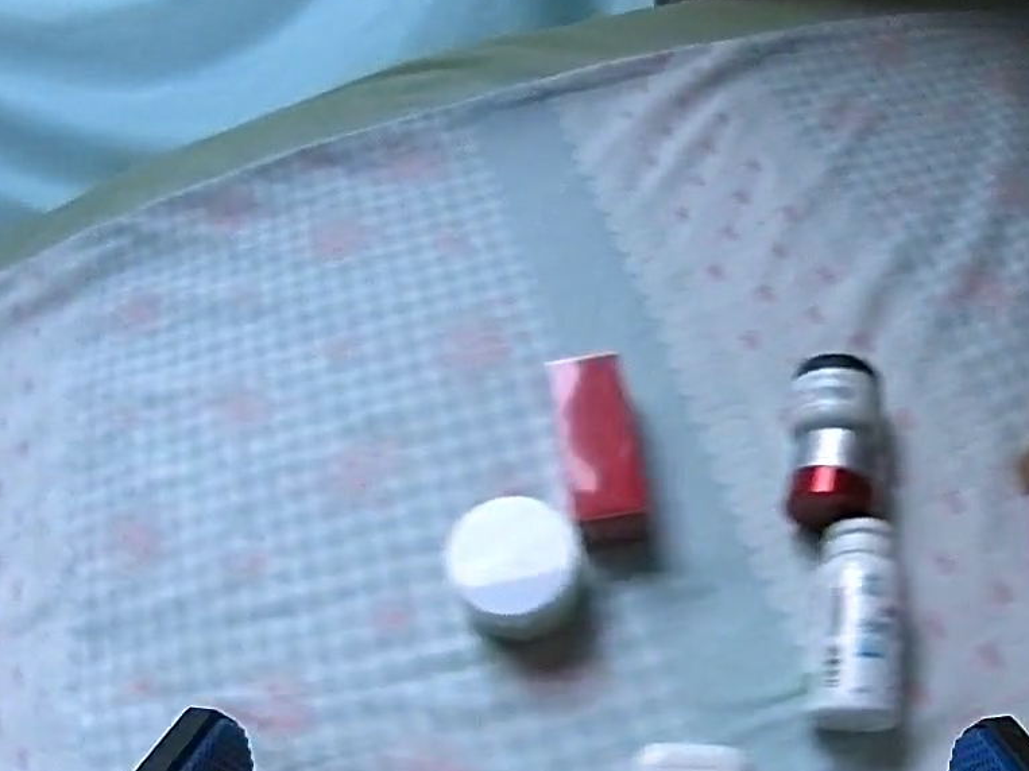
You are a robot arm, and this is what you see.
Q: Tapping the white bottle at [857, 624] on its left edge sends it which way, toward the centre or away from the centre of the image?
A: away from the centre
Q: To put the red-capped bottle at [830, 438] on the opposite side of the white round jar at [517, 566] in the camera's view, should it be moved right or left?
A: left
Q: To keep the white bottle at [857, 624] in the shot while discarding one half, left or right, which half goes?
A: left
